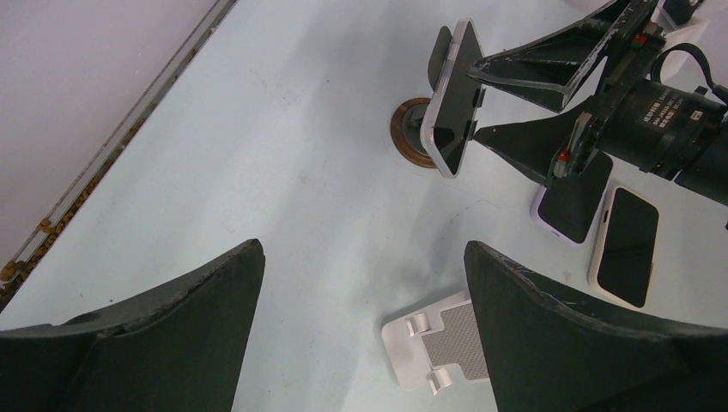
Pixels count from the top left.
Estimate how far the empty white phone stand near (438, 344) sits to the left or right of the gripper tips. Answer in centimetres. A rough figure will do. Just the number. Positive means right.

7

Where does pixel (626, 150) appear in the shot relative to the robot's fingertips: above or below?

above

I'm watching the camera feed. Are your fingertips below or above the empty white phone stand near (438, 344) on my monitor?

above

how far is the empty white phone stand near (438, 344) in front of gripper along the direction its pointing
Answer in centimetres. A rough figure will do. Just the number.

3

